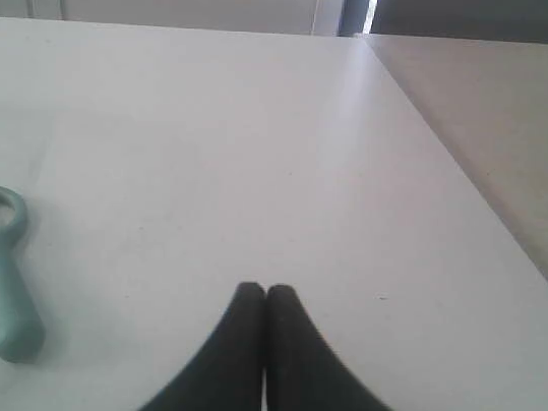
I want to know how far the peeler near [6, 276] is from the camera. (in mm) The camera is 306 millimetres from the peeler near [6, 276].
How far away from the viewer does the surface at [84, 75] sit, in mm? Estimated at 562 millimetres.
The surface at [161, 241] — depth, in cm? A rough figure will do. Around 36 centimetres.
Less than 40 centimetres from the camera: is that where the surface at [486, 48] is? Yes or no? no
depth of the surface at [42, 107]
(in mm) About 500 millimetres from the camera.
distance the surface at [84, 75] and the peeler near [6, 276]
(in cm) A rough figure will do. My estimate is 32 centimetres.
